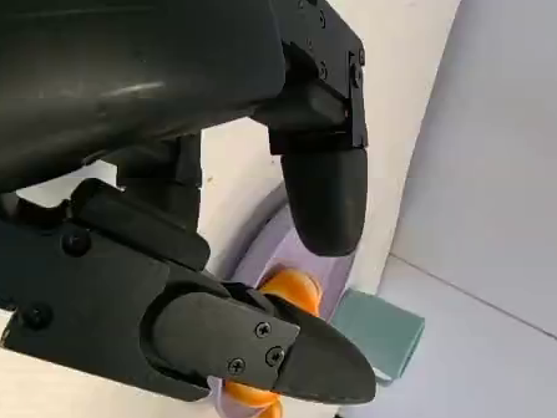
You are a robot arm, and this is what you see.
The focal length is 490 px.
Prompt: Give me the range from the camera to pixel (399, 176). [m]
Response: about 0.584 m

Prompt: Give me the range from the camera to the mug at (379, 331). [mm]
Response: about 517 mm

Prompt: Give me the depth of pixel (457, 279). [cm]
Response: about 62.0 cm

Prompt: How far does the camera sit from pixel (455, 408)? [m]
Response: about 0.697 m

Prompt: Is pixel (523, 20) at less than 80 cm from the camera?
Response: yes

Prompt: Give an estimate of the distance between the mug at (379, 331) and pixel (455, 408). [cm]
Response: about 28.3 cm

